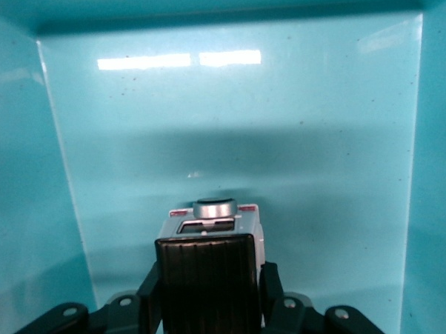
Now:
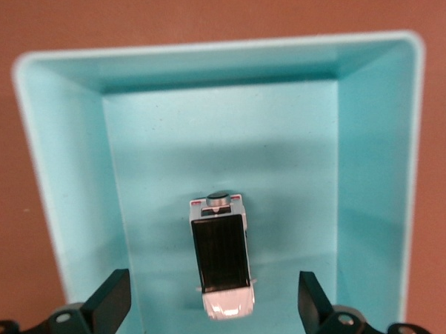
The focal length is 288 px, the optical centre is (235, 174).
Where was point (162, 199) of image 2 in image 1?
[140, 206]
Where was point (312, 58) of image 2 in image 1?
out of view
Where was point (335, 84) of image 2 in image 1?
[419, 18]
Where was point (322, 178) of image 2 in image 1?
[389, 174]
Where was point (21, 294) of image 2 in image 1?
out of view
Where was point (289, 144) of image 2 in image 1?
[339, 120]
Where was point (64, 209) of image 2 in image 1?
out of view
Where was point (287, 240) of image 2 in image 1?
[330, 267]
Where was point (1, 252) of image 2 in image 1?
out of view
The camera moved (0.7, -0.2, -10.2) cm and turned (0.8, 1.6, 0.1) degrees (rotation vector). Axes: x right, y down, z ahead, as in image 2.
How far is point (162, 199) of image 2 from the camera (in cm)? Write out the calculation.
Same point in image 1: (140, 206)
Lens distortion: small
Without the rotation = (140, 206) rotated by (-0.8, -1.6, -0.1) degrees = (131, 211)
Disparity in x = 131 - 162 = -31 px
Pixels from centre = 131 - 235 = -104 px
Depth = (focal length * move right - pixels from centre * move ahead) / disparity = (288 * 0.7 - (-104) * (-10.2)) / (-31) = (201.6 - 1060.8) / (-31) = -859.2 / (-31) = 27.7 cm
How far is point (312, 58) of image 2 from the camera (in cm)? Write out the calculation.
Same point in image 1: out of view, so can't triangulate
Depth ~ 21.2 cm
